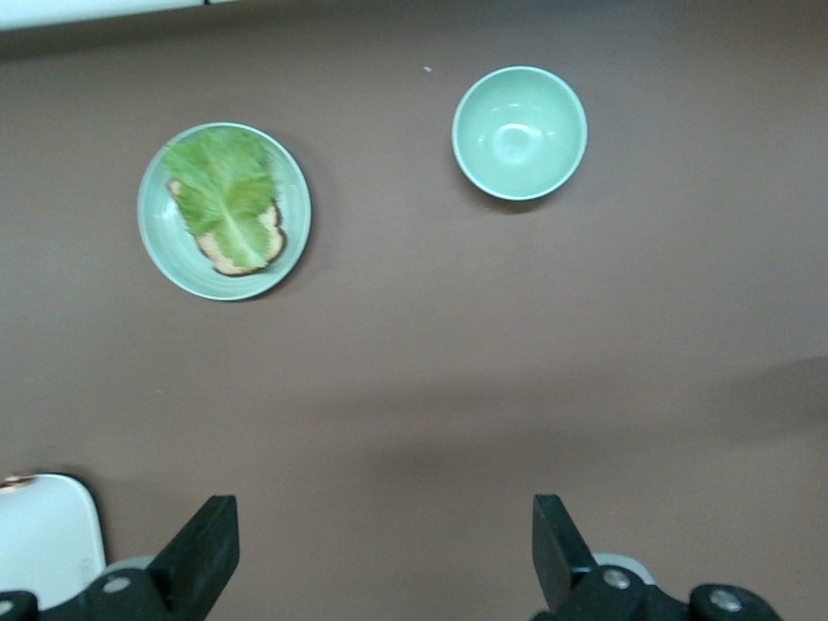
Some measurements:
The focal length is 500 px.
> Pushing the green plate at <171, 246> rightward: does that bring it nearer the image centre?
Yes
> In photo terms, if a rope tied to the green plate at <171, 246> is pulled rightwards, does the green plate at <171, 246> move away from the centre or toward the centre?
Toward the centre
